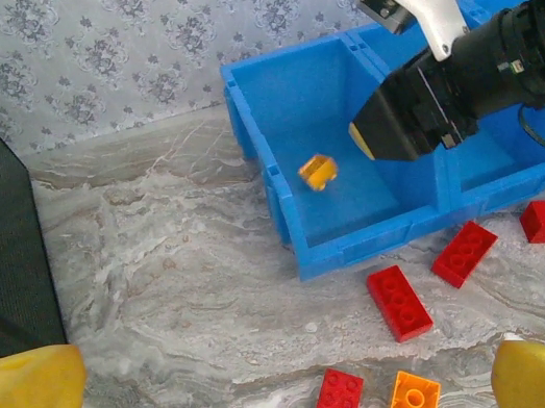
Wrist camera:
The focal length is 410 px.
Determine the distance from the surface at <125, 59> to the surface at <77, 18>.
Around 7.1 cm, point to point.
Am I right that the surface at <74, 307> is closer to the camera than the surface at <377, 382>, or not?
no
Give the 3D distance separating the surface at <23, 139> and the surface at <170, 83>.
The distance is about 22.1 cm.
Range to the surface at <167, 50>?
Depth: 53.9 cm.
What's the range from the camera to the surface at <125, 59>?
Roughly 53.2 cm.
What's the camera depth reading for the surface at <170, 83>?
Depth: 57.5 cm.
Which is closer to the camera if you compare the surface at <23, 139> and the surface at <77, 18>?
The surface at <77, 18> is nearer the lens.
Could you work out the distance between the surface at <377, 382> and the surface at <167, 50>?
It comes to 46.4 cm.
